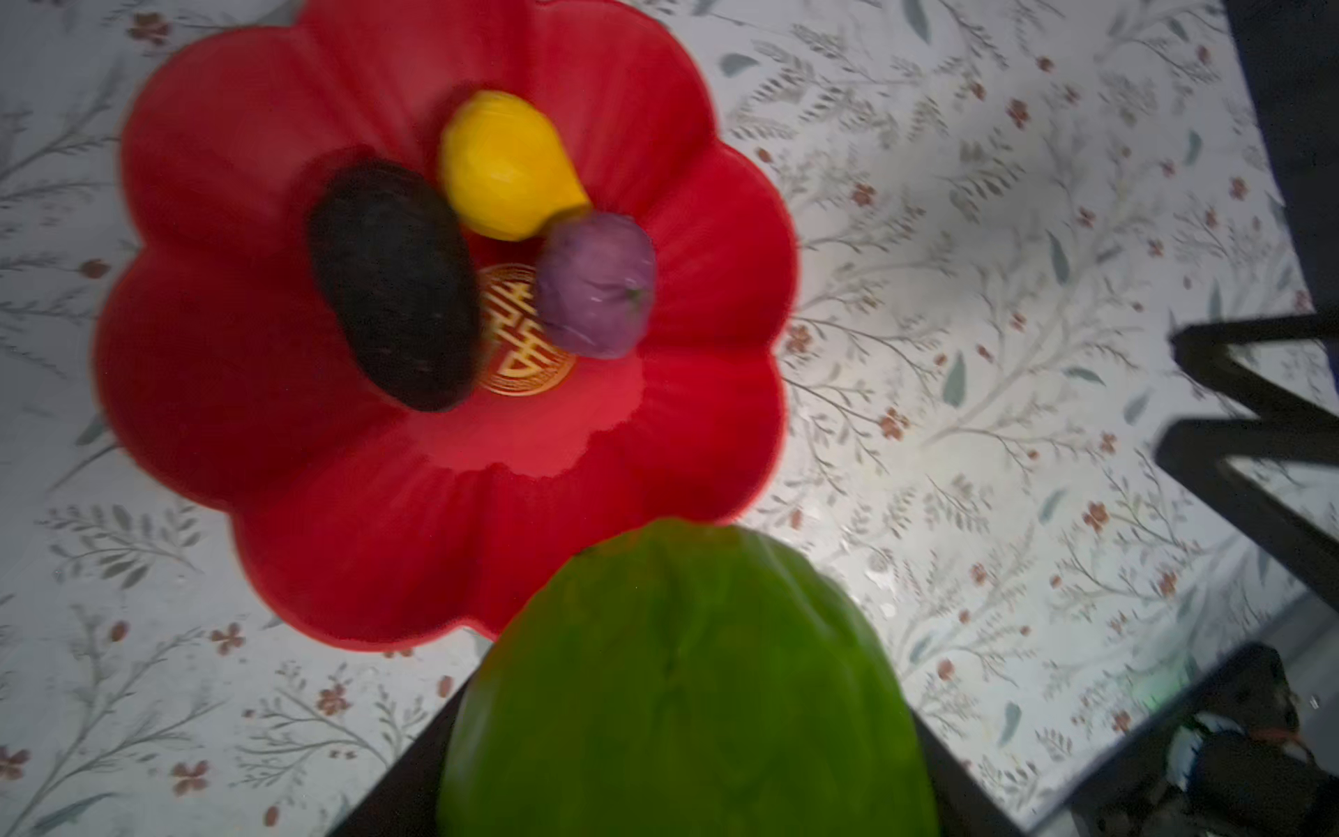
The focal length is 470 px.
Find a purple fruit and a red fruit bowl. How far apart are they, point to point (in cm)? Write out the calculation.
Purple fruit: pixel (597, 259), depth ≈ 18.6 cm
Red fruit bowl: pixel (406, 518), depth ≈ 20.4 cm
Gap in the image plane ≈ 13.1 cm
Depth gap = 20.4 - 18.6 = 1.8 cm
Straight-line distance = sqrt(gap in the image plane^2 + depth gap^2) = sqrt(13.1^2 + 1.8^2) = 13.2 cm
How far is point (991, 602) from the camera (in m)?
0.29
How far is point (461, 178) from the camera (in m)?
0.18
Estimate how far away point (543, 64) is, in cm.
20.1
